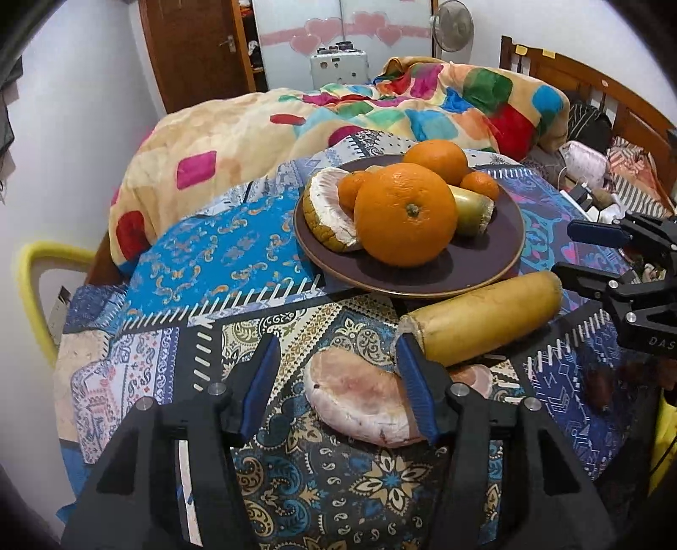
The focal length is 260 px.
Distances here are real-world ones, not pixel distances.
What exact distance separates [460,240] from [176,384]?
0.23m

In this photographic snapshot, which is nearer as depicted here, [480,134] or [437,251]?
[437,251]

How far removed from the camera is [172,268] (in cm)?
21.4

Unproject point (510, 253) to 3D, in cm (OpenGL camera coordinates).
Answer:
(12.0, 1.4, -15.4)

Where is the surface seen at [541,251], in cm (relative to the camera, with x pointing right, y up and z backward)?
(17.9, 1.9, -17.9)

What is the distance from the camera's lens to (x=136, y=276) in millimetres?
221

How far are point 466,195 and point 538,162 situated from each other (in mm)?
615

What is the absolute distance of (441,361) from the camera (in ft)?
0.36

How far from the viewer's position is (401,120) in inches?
18.46

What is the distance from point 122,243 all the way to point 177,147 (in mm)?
251

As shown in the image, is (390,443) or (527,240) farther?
(527,240)

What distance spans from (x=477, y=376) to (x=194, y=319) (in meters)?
0.19

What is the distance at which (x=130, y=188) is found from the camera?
0.43m

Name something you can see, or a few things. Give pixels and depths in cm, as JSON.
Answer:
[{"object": "pink peel", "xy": [360, 402], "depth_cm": 11.0}]

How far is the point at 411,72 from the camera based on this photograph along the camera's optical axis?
0.73 meters

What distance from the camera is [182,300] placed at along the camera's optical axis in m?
0.19

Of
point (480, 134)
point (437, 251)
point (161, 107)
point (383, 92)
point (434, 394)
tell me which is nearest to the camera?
point (434, 394)

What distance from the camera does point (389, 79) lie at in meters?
0.87
